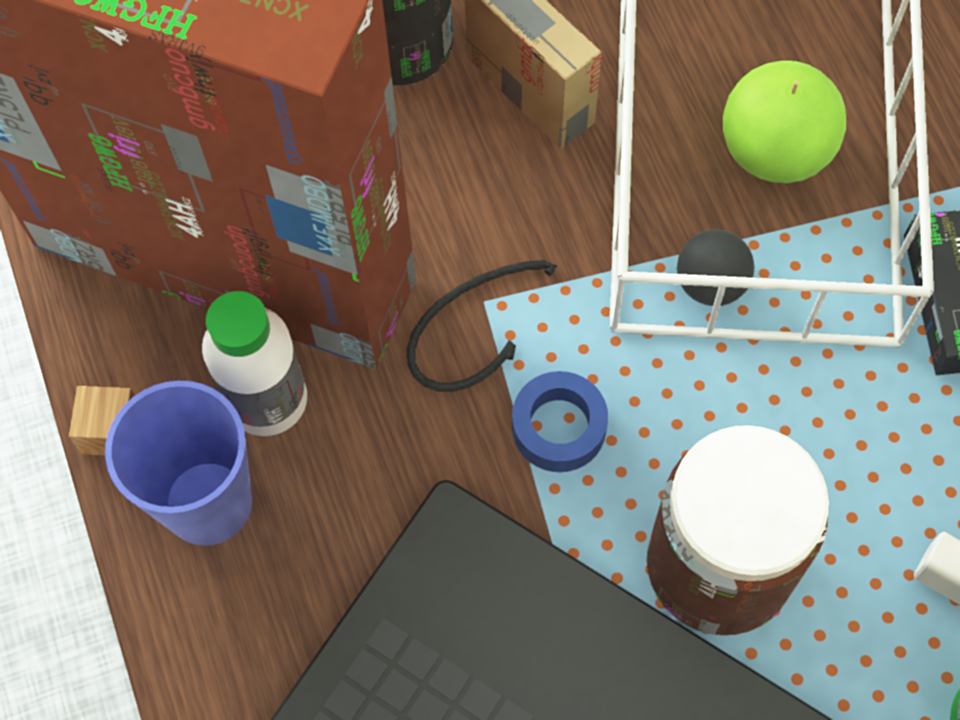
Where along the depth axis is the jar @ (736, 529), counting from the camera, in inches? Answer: Approximately 29.2 inches
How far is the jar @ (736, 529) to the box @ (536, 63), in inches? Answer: Approximately 11.9 inches
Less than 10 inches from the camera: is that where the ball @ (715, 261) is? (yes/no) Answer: No
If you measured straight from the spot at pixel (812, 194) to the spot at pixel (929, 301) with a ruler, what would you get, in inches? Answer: Approximately 3.8 inches
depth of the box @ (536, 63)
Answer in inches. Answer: Approximately 35.4 inches
